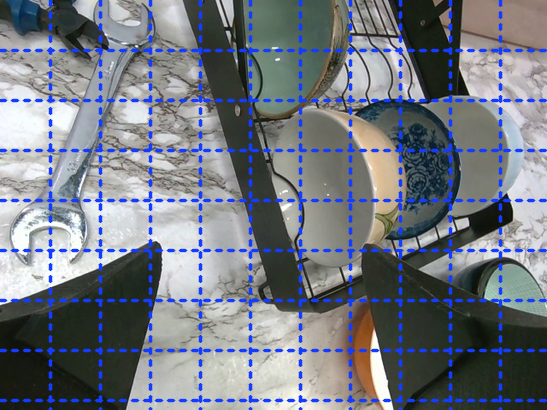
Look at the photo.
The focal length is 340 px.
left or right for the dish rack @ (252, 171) left
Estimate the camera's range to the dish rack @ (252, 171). 24.5 cm
